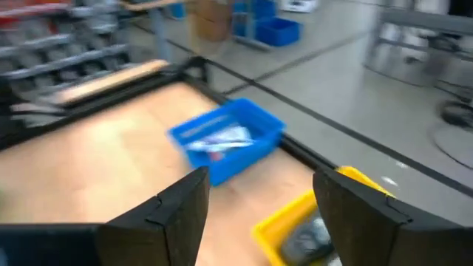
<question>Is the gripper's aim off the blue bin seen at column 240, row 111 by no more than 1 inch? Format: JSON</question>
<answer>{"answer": false}</answer>
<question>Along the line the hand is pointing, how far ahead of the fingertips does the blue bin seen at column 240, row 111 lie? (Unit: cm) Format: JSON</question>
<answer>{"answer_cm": 33.5}</answer>
